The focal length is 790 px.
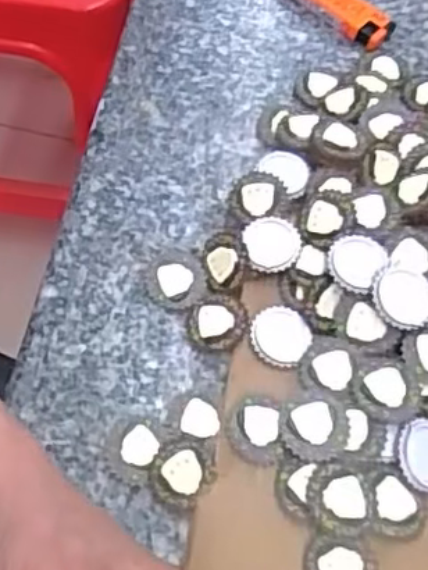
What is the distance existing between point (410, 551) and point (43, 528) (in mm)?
154

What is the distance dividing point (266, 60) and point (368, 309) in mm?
168

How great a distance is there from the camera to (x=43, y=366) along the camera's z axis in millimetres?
368

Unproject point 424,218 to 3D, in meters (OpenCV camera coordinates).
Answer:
(0.097, -0.032, 0.384)

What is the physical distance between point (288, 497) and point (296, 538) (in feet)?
0.051

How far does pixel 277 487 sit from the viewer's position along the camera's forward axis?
1.146 feet

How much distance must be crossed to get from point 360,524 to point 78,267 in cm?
16.6

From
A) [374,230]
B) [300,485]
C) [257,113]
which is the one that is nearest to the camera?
[300,485]

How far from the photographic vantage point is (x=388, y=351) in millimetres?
369

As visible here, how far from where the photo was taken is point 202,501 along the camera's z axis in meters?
0.346

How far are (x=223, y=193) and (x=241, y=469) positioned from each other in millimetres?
138

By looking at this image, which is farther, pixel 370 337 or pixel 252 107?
pixel 252 107

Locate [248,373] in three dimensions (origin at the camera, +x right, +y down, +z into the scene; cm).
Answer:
(1.4, 3.8, 36.8)

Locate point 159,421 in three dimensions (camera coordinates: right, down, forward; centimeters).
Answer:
(-2.5, 5.9, 36.1)

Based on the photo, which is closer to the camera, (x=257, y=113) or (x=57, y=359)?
(x=57, y=359)

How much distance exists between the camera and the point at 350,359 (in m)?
0.366

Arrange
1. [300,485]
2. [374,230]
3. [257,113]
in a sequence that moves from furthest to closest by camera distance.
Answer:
[257,113] > [374,230] > [300,485]

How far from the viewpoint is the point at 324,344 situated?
0.372 m

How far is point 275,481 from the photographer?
1.148 feet

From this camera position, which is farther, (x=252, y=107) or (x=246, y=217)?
(x=252, y=107)

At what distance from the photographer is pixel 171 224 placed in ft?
1.328

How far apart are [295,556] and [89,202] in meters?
0.187

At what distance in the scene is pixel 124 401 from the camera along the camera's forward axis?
14.40 inches
